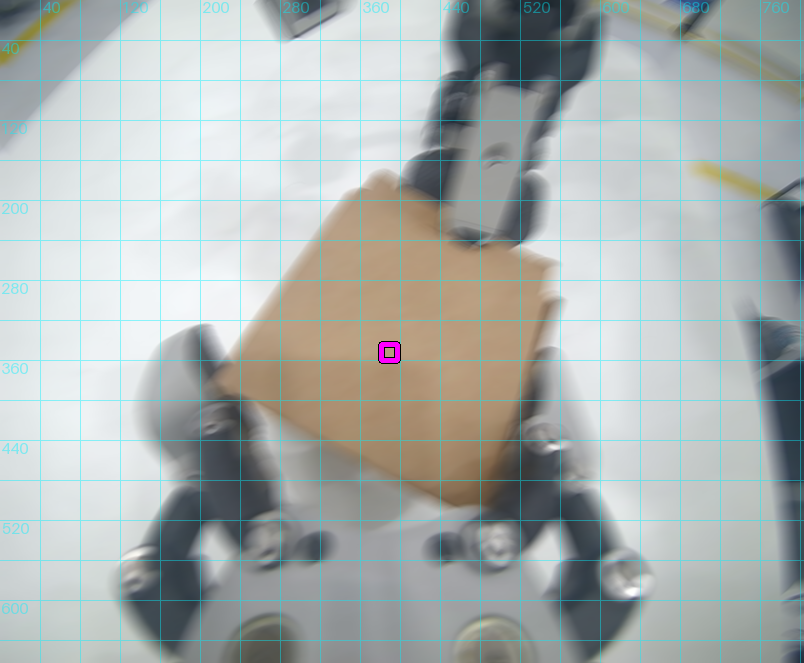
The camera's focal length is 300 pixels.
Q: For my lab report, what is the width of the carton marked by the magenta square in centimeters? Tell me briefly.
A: Looks like 8 centimeters.
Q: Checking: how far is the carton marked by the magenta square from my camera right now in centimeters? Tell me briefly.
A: Roughly 9 centimeters from the viewpoint.
